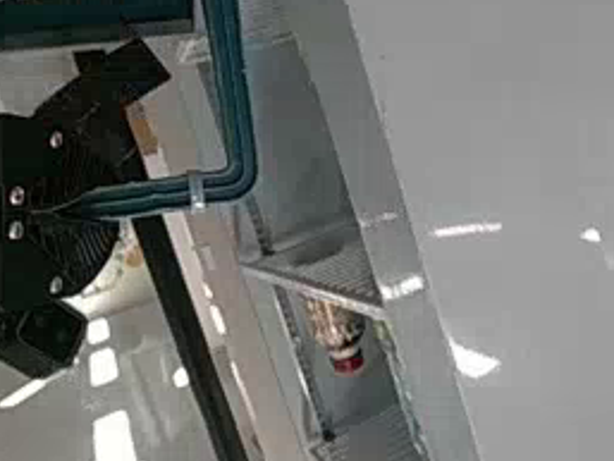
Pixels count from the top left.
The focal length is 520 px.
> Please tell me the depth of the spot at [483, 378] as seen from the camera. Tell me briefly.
22.4 centimetres or so.
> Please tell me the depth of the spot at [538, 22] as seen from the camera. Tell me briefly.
23.8 centimetres or so.
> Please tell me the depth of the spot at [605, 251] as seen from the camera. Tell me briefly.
25.8 centimetres or so.
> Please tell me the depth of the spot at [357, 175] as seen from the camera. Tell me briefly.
22.7 centimetres or so.
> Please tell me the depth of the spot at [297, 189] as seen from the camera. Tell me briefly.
73.4 centimetres or so.
